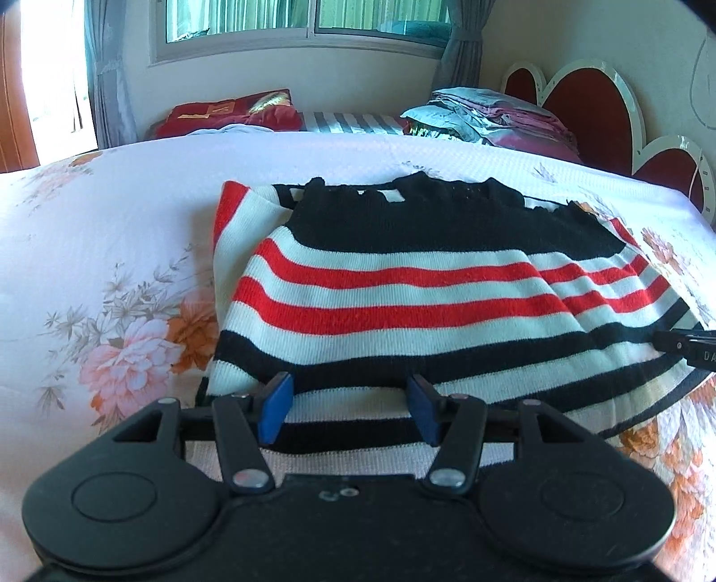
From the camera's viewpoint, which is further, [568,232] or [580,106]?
[580,106]

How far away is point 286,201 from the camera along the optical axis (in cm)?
28.6

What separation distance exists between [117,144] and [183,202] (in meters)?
1.685

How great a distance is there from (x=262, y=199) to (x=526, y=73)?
194.9 cm

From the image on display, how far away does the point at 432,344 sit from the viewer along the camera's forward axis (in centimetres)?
18.1

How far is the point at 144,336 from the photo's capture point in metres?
0.189

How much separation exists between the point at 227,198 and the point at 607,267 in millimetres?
364

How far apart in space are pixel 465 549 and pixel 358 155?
431 mm

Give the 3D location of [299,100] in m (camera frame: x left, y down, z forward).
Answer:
(0.275, -1.107, 1.554)

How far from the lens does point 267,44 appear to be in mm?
1327

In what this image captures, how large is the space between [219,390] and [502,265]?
0.209 metres

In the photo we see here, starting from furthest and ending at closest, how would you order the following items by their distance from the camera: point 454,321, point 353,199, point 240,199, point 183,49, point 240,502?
point 183,49 → point 353,199 → point 240,199 → point 454,321 → point 240,502

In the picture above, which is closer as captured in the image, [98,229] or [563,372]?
[563,372]

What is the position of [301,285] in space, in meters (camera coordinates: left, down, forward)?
(0.031, -0.012, 0.213)

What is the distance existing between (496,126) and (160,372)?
3.715 feet

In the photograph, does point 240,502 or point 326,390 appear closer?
point 240,502

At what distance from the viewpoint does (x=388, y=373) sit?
0.168 m

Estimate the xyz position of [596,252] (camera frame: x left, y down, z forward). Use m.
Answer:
(-0.260, -0.054, 0.277)

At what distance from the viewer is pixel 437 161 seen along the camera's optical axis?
16.45 inches

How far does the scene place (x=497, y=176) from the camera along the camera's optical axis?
411 mm

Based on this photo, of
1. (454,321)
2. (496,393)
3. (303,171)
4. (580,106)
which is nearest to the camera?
(496,393)

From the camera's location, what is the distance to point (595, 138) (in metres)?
1.031

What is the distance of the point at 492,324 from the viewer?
0.190 metres
